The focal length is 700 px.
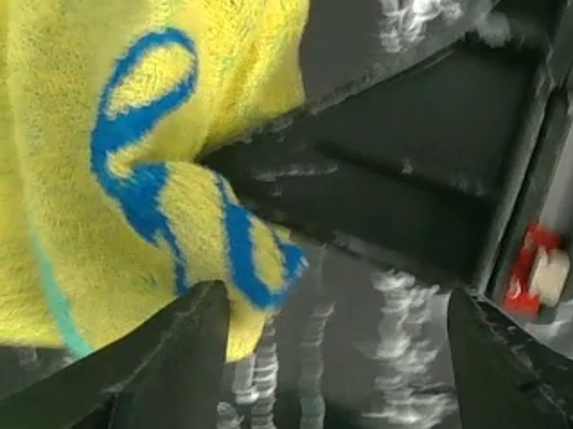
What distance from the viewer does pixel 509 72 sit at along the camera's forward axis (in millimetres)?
160

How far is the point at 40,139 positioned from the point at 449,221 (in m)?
0.099

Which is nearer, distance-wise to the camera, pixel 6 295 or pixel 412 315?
pixel 6 295

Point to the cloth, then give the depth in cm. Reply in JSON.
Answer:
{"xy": [130, 106], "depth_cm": 15.9}

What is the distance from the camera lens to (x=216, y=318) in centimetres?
14.1

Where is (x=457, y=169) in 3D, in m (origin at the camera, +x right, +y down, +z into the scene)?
(0.040, -0.010, 0.161)

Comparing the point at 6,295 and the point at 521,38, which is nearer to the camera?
the point at 521,38

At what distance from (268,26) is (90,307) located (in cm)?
8.2

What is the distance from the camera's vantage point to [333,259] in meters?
0.290

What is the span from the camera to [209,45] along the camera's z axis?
0.166 meters

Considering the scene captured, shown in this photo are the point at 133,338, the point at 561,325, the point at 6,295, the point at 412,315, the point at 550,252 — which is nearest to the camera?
the point at 133,338

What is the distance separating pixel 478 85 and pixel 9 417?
12.3 centimetres

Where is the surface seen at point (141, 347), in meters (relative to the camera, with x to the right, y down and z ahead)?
(-0.022, 0.020, 0.108)

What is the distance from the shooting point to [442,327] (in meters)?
0.352

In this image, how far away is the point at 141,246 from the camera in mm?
167

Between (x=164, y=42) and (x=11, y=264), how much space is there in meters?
0.076

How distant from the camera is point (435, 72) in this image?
165 mm

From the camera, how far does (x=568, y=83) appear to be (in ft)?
0.477
